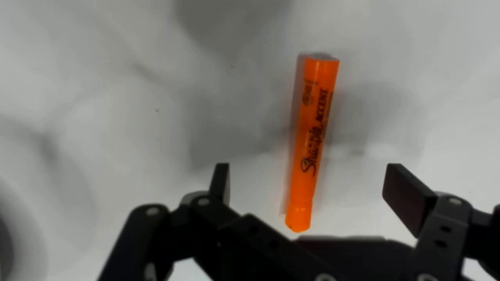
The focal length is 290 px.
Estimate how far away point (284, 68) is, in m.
0.164
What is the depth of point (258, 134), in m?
0.181
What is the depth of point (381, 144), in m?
0.186
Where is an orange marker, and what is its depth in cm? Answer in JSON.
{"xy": [322, 64], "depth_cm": 14.8}
